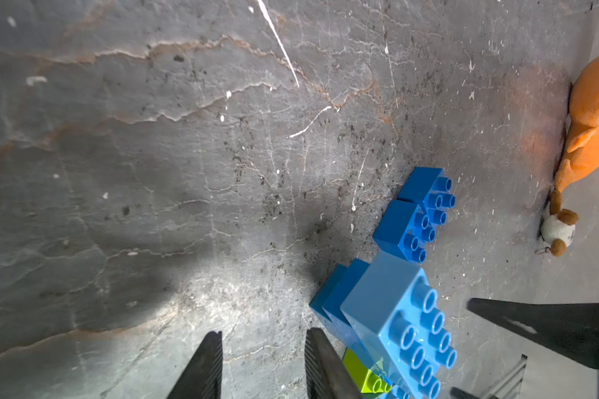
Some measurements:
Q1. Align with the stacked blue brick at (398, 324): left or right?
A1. Right

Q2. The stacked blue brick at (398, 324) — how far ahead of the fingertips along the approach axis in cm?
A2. 0.9 cm

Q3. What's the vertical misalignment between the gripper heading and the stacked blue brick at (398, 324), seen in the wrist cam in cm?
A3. Up 0.1 cm

